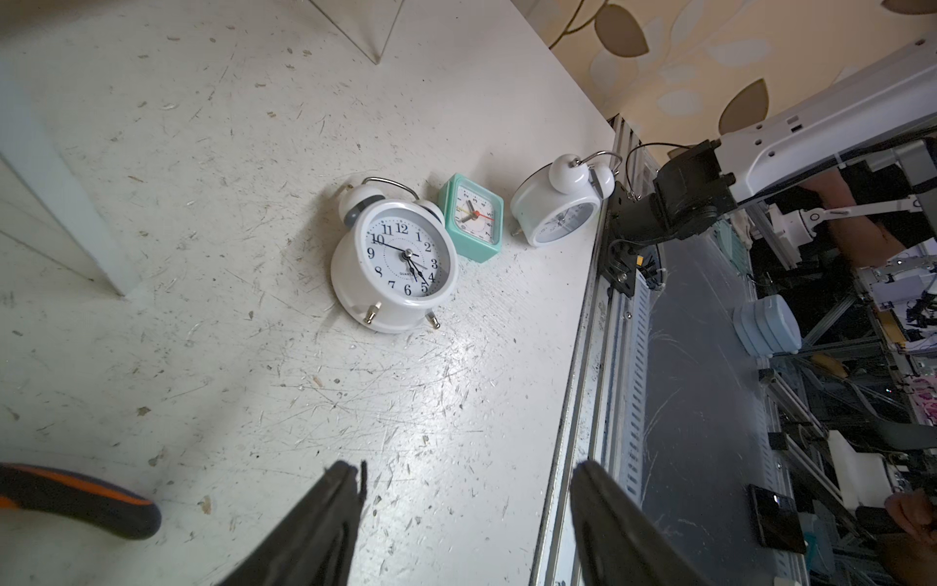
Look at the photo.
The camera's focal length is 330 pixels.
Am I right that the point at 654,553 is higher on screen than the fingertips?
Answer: No.
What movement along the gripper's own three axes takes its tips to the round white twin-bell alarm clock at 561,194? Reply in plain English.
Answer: Shift 4 in to the right, 1 in up and 10 in forward.
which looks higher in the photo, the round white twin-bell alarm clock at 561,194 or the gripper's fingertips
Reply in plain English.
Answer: The round white twin-bell alarm clock at 561,194 is higher in the photo.
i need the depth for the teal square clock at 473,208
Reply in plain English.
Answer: I'd say 12 in.
